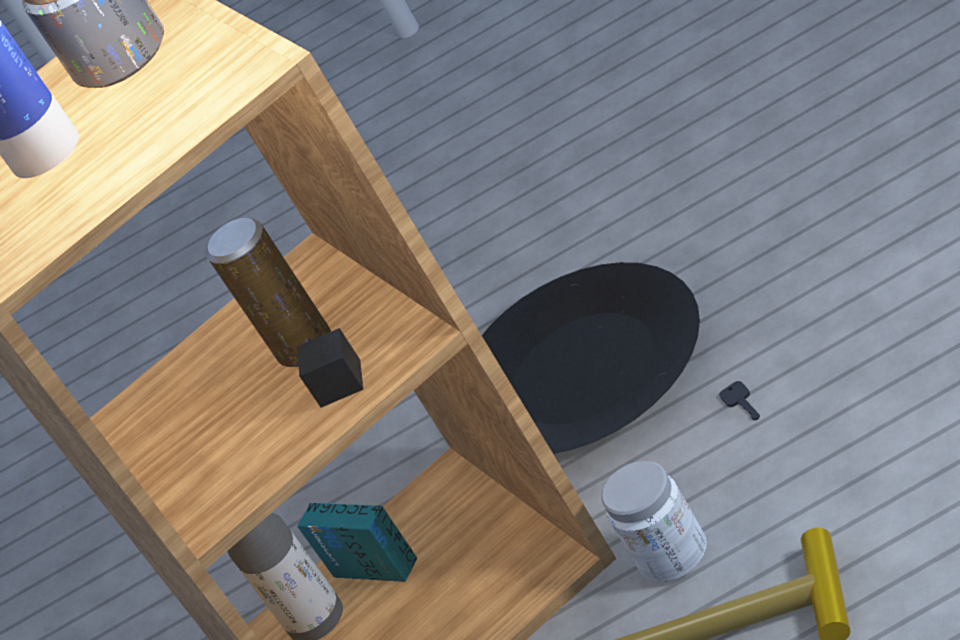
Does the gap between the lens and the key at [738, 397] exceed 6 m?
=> No.
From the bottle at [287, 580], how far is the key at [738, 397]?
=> About 0.45 m.
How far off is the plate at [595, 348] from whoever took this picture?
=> About 2.44 m from the camera.
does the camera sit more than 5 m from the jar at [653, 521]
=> No.
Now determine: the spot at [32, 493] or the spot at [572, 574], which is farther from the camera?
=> It's the spot at [32, 493].
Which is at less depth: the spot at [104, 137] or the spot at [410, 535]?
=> The spot at [104, 137] is closer.
